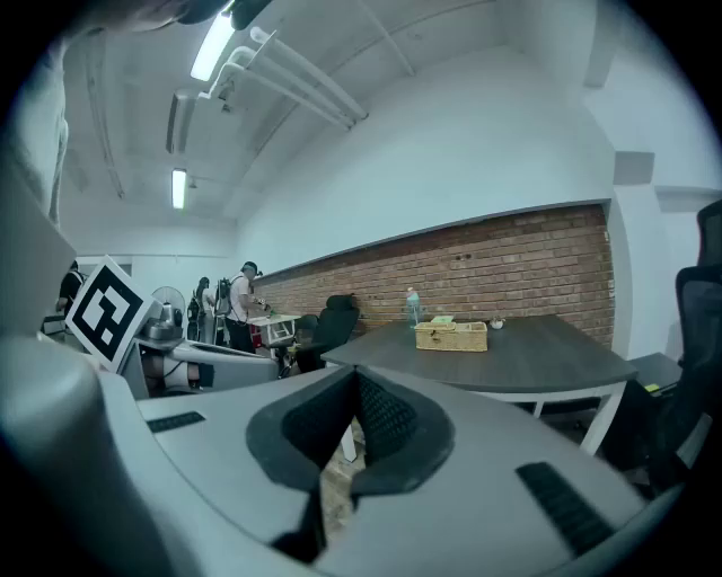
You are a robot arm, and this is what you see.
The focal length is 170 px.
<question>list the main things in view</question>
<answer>A dark-topped table with a woven basket and a bottle, office chairs, a black-and-white marker, a fan, a brick wall, ceiling lights and a few people.</answer>
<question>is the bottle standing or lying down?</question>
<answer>standing upright</answer>
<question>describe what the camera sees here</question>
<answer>A fisheye view from a gripper in a white-walled workshop or office, looking toward a table with a basket against a brick-faced wall, with people working in the background on the left.</answer>
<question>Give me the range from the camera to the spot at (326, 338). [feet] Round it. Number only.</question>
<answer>5</answer>
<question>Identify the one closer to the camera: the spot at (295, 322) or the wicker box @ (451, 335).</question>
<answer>wicker box @ (451, 335)</answer>
